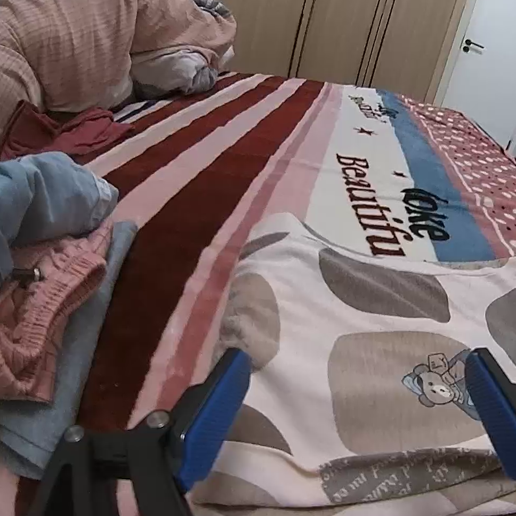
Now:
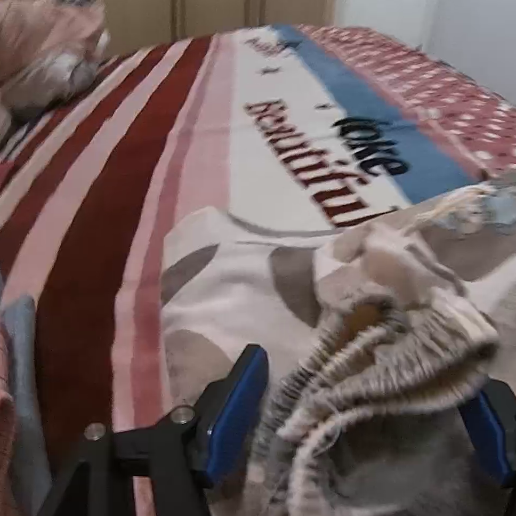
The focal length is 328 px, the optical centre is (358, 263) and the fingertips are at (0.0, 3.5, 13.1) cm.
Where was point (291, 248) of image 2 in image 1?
[339, 254]
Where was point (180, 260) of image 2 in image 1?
[260, 237]
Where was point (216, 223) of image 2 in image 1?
[292, 222]
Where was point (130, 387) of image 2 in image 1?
[192, 306]
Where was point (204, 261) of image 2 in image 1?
[276, 239]
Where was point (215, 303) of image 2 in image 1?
[277, 263]
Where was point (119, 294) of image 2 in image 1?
[205, 249]
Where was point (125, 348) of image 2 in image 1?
[198, 282]
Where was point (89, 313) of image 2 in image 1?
[178, 252]
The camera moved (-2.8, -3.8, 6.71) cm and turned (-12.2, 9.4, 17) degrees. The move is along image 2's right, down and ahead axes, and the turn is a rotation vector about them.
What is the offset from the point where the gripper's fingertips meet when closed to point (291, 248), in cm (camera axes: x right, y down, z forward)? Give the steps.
Match in image 1: (339, 254)
Lens distortion: small
With the camera's turn undone = (339, 254) rotated by (12.2, -9.4, -17) degrees = (271, 197)
Shift in y = 197 − 248 = -51 px
Pixels from centre = 197 − 263 = -66 px
Depth = (focal length × move down − pixels from centre × move ahead) ÷ shift = (328 × (-3.8) − (-66) × 6.71) ÷ (-51) = (-1246.4 − (-442.86)) ÷ (-51) = -803.54 ÷ (-51) = 15.8 cm
Right of the camera = (x − centre x) × depth ÷ focal length = (291 − 358) × 15.8 ÷ 328 = -3.2 cm
Down from the camera = (y − centre y) × depth ÷ focal length = (248 − 263) × 15.8 ÷ 328 = -0.7 cm
Offset = (right, down, depth) − fingertips = (-3.2, -0.7, 15.8) − (0.0, 3.5, 13.1) = (-3.2, -4.2, 2.7) cm
If I closed now, would that point be between the fingertips? no
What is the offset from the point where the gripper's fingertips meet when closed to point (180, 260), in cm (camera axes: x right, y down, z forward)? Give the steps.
Match in image 1: (260, 237)
Lens distortion: significant, but it mostly cancels in the depth
With the camera's turn undone = (260, 237) rotated by (12.2, -9.4, -17) degrees = (179, 203)
Shift in y = 203 − 260 = -57 px
Pixels from centre = 203 − 263 = -60 px
Depth = (focal length × move down − pixels from centre × move ahead) ÷ shift = (328 × (-3.8) − (-60) × 6.71) ÷ (-57) = (-1246.4 − (-402.6)) ÷ (-57) = -843.8 ÷ (-57) = 14.8 cm
Right of the camera ≈ -8.9 cm
Down from the camera ≈ -0.2 cm
Offset = (right, down, depth) − fingertips = (-8.9, -0.2, 14.8) − (0.0, 3.5, 13.1) = (-8.9, -3.7, 1.7) cm
If I closed now, would that point be between the fingertips? no
